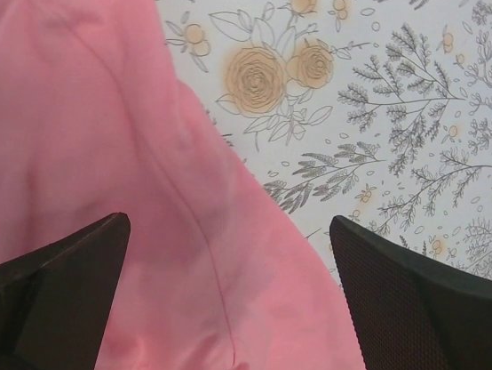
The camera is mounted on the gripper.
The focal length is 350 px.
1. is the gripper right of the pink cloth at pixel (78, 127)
yes
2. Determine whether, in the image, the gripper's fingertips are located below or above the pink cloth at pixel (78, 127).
below
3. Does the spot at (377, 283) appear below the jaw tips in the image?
yes
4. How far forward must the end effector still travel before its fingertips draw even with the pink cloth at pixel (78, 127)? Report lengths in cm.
3.7 cm
